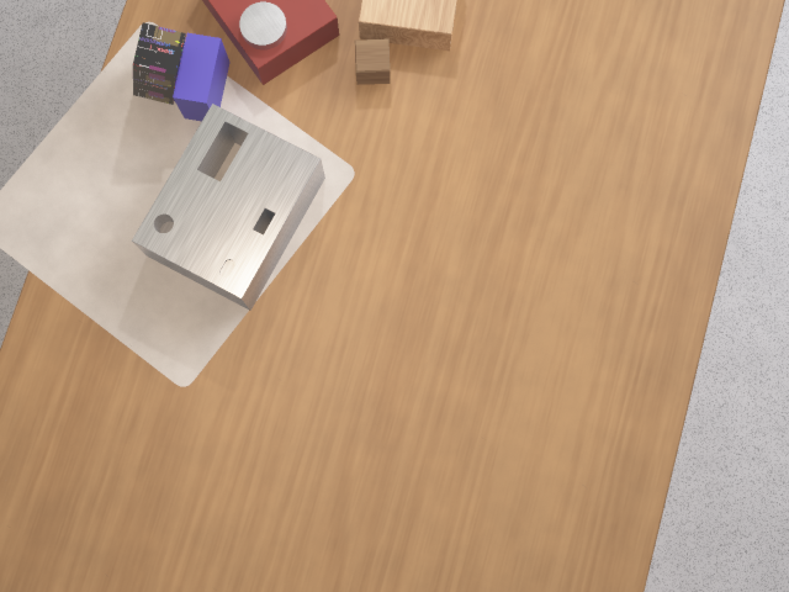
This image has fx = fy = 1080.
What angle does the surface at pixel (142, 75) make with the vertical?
0°
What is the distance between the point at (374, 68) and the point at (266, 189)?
17.4 cm
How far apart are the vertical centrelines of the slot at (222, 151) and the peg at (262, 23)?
14.3 cm
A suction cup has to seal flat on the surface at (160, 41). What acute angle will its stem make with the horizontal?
76°
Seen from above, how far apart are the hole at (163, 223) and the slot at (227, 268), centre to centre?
7.7 cm
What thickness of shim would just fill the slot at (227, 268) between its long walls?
1.1 cm
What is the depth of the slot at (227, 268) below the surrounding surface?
0.3 cm
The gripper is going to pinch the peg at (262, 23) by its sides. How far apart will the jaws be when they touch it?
4.7 cm
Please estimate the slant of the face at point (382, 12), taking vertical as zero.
90°
